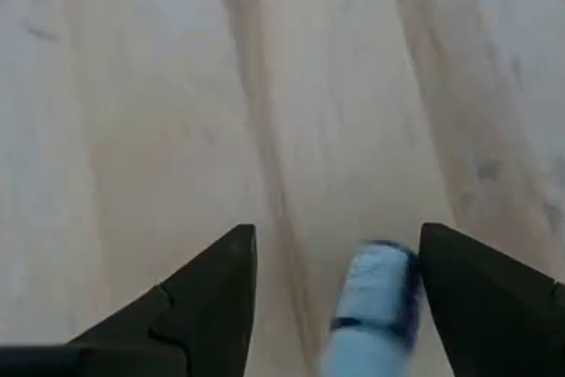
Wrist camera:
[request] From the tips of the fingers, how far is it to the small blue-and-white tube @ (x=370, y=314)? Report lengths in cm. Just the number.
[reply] 1.8
